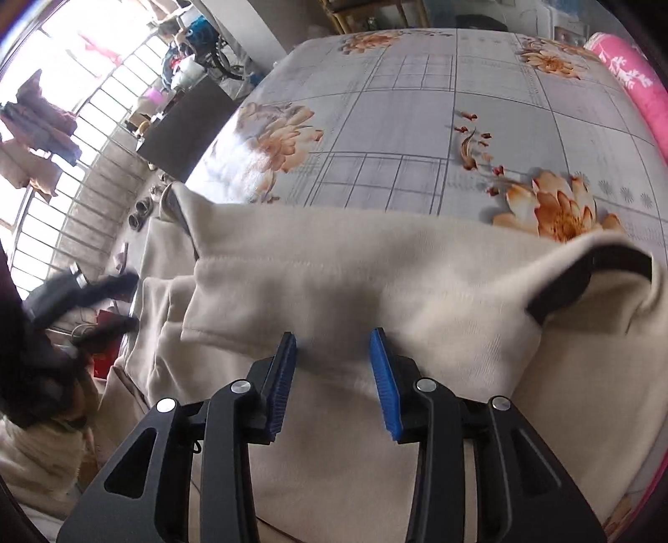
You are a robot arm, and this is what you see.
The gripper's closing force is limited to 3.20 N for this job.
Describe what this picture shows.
A black gripper with blue-tipped fingers is held over a beige garment or cloth on a flower-patterned surface, with another dark gripper at the left and a bright barred railing behind.
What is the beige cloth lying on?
It is lying on a pale surface with a floral and grid pattern.
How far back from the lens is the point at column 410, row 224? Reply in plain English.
The point at column 410, row 224 lies at roughly 13.6 cm from the camera.
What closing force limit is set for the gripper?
The closing force limit is 3.20 N.
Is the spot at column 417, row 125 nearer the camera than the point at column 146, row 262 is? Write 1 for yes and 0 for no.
1
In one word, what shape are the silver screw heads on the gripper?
Round
